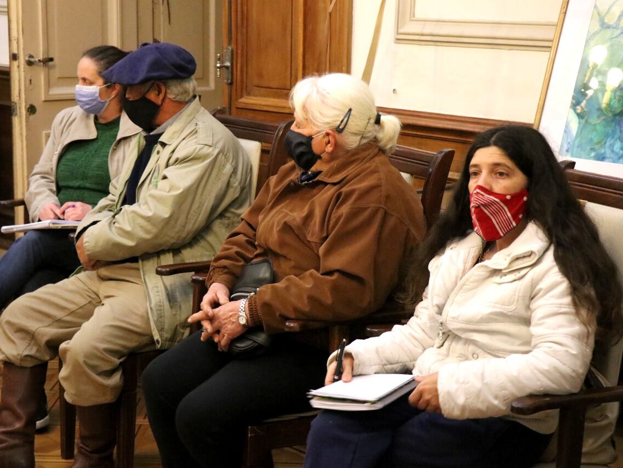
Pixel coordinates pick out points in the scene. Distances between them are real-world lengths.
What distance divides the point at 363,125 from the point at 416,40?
1030 millimetres

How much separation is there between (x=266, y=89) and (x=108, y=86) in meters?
0.89

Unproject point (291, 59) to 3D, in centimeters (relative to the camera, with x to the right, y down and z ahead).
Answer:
(-9, -77, 373)

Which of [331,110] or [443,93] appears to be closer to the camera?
[331,110]

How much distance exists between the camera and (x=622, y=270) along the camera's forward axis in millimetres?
1865

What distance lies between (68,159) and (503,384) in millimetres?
2116

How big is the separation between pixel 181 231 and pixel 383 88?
1117mm

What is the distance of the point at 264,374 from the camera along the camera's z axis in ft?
6.96

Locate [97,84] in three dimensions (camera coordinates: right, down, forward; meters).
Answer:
(-0.81, -0.57, 3.20)

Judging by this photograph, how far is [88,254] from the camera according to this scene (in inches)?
104

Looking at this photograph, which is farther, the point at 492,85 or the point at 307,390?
the point at 492,85

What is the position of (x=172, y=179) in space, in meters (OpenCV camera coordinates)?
(-0.43, -0.17, 2.61)

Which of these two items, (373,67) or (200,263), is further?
(373,67)

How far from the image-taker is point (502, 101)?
293cm

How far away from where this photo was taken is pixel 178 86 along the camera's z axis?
2.77 meters

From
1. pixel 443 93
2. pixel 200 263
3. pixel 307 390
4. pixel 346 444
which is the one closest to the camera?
pixel 346 444

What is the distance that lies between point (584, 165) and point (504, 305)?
82 cm

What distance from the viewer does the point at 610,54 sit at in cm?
235

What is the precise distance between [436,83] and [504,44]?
0.32 metres

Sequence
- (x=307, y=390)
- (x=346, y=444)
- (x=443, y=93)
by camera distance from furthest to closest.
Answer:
(x=443, y=93) > (x=307, y=390) > (x=346, y=444)

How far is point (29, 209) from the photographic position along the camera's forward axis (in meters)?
3.27

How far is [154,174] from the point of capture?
2714 millimetres

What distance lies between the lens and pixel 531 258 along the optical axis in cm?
175
